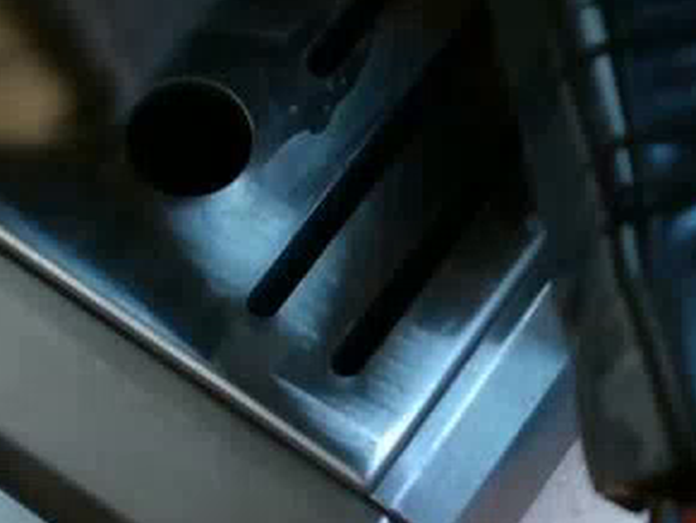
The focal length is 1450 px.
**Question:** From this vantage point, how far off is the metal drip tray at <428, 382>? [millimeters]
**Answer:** ~219 mm

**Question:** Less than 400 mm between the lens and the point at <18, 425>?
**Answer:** yes

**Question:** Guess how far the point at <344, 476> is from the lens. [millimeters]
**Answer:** ~214 mm

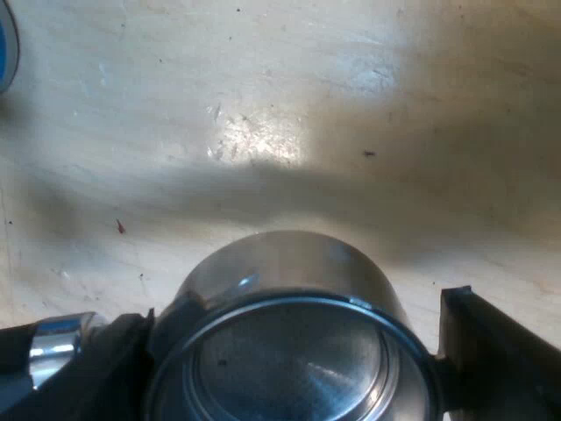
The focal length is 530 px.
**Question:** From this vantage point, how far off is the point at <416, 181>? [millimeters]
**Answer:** ~176 mm

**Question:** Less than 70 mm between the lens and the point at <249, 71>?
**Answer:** no

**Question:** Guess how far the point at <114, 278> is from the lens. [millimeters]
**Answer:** ~223 mm

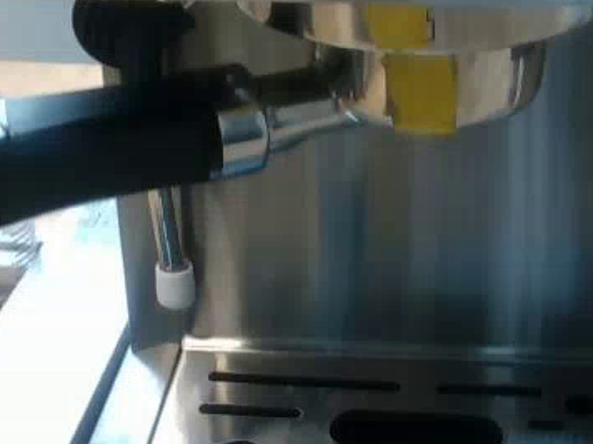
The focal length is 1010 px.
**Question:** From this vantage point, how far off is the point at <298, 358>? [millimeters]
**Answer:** ~358 mm

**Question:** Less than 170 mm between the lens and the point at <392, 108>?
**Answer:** no

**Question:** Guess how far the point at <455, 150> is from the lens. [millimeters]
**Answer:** ~320 mm

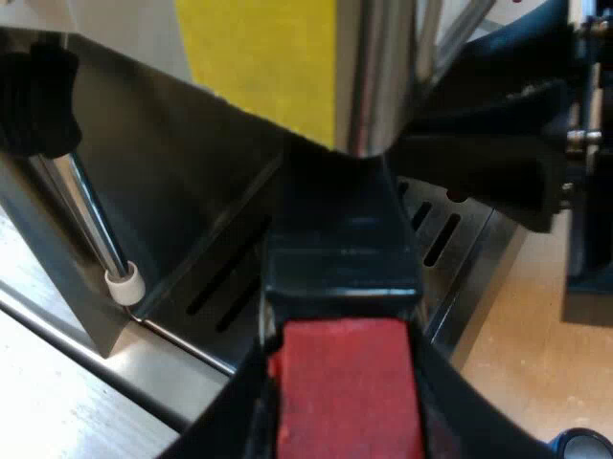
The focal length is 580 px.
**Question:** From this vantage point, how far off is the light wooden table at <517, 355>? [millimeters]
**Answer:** ~313 mm

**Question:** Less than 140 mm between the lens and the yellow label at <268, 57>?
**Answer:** yes

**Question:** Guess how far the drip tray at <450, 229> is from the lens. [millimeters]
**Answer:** ~296 mm

